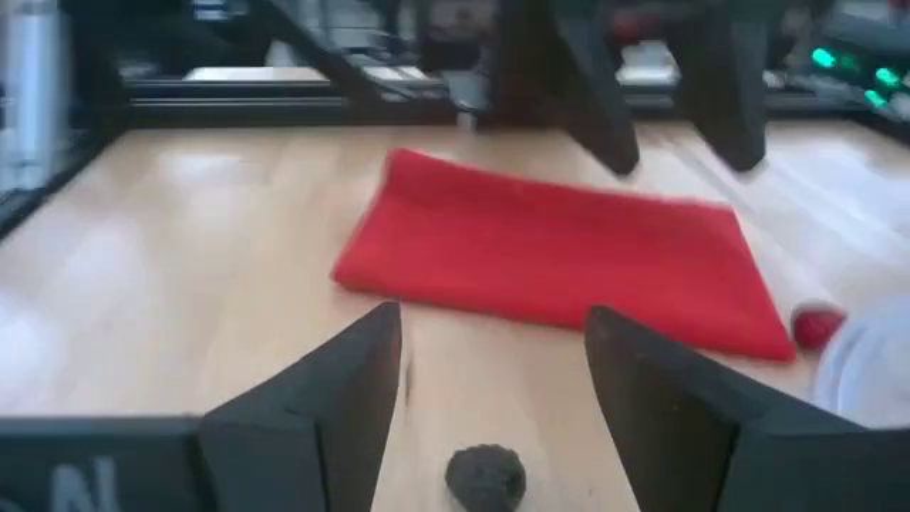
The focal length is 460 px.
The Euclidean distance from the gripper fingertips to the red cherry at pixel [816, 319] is 19.6 centimetres.
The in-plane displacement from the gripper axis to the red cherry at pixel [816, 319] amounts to 16.2 centimetres right and 4.9 centimetres down.
